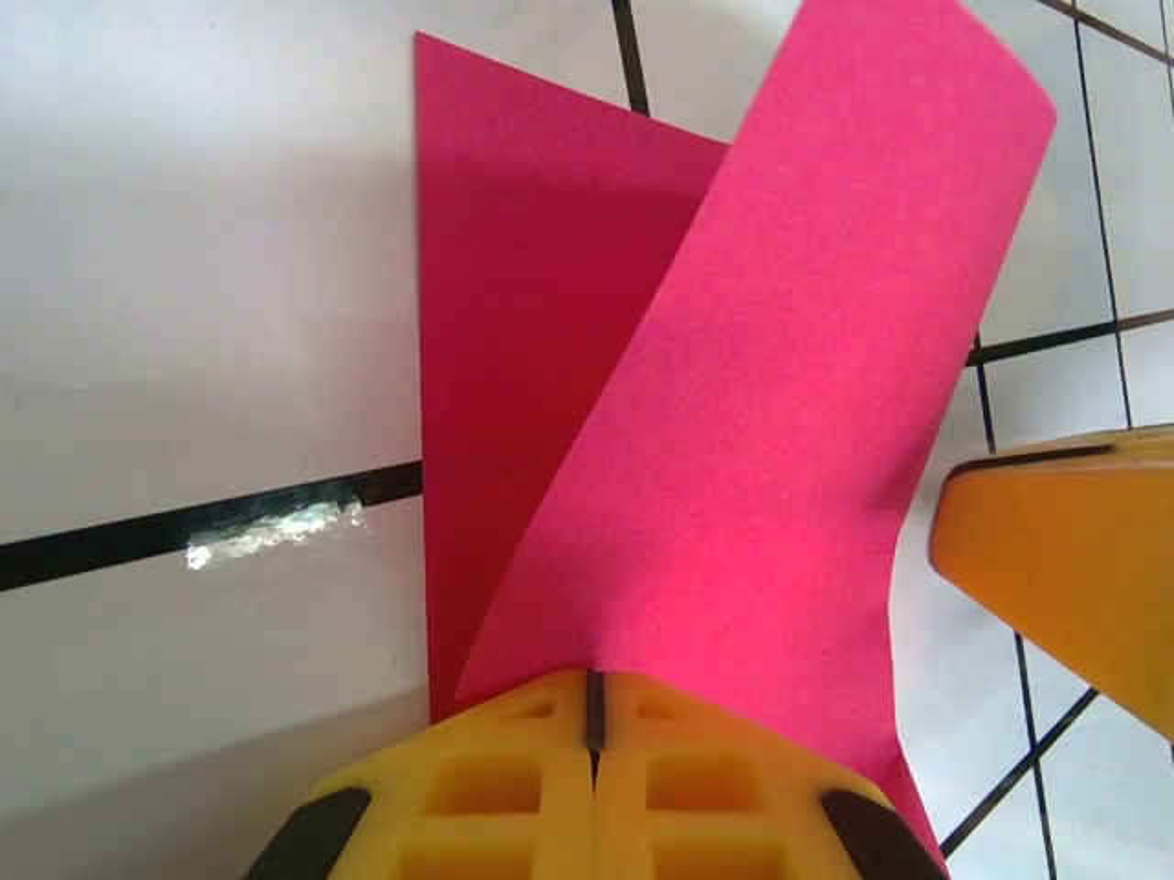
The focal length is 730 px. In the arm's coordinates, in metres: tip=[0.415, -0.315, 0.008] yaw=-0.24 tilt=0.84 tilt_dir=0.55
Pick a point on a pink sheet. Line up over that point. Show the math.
Pink sheet: at (670, 495)
Going straight down, the gripper lands at: (574, 701)
Gap right in the image ≈ 0.010 m
Gap up in the image ≈ 0.028 m
Image right, in the arm's axes = (cos(yaw), sin(yaw)) = (cos(-0.24), sin(-0.24)) = (0.971, -0.238)
Image up, in the arm's axes = (-sin(yaw), cos(yaw)) = (0.238, 0.971)
Move = gap right × image right + gap up × image up = 0.010 × (0.971, -0.238) + 0.028 × (0.238, 0.971) = (0.016, 0.025) m
New position = tip + move = (0.415, -0.315) + (0.016, 0.025) = (0.431, -0.290) m
Length of the move = √(0.016² + 0.025²) = 0.030 m
Lined up to begin with (within 0.02 m)? 0.030 ≥ 0.02, so no
